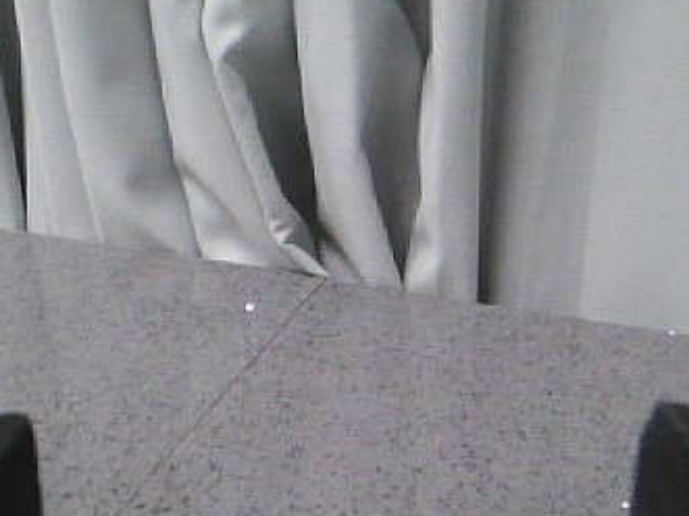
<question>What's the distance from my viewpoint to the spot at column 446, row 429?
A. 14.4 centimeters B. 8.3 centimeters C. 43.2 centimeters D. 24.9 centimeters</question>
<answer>C. 43.2 centimeters</answer>
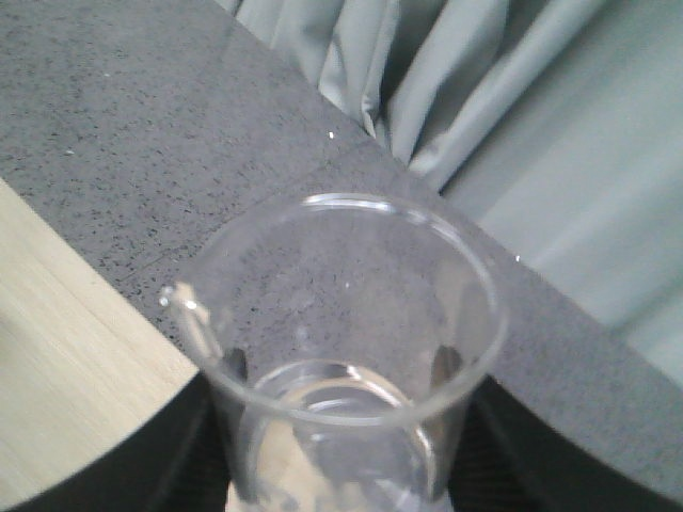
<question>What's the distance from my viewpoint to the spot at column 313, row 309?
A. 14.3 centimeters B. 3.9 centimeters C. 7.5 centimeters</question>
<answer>A. 14.3 centimeters</answer>
